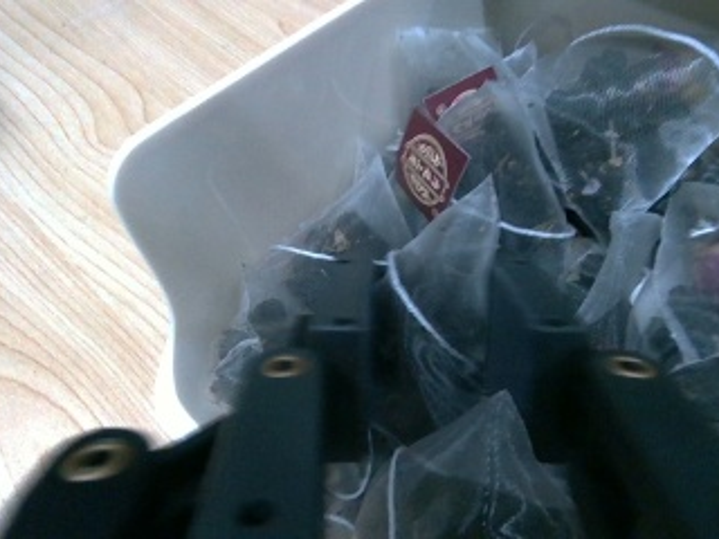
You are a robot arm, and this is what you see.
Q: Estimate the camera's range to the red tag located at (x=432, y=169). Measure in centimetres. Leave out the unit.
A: 10.5
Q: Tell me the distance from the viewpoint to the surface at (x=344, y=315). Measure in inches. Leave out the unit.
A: 3.0
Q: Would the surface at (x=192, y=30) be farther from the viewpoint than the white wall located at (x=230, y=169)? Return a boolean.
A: true
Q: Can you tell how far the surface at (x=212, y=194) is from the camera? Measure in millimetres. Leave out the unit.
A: 101
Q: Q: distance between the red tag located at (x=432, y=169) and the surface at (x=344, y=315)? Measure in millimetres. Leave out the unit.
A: 45
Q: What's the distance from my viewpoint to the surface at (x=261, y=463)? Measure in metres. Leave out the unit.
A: 0.052
